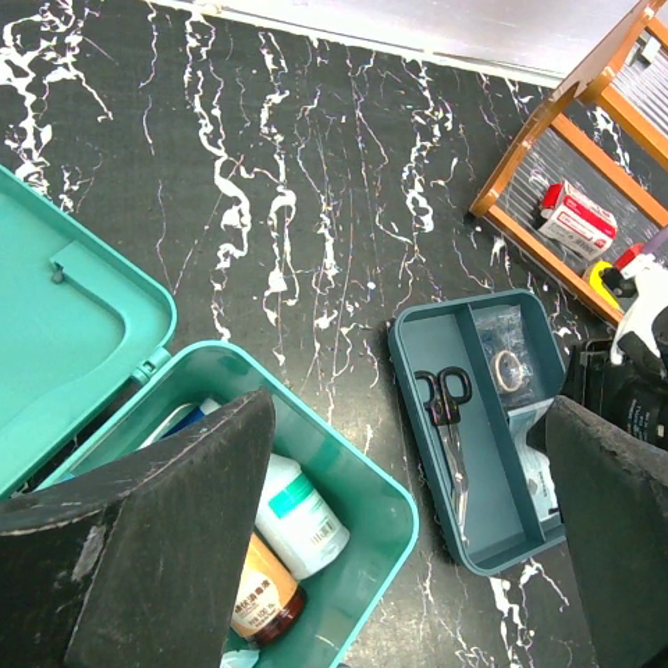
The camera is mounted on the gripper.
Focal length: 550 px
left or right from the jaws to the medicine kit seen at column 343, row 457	left
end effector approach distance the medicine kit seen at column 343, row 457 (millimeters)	62
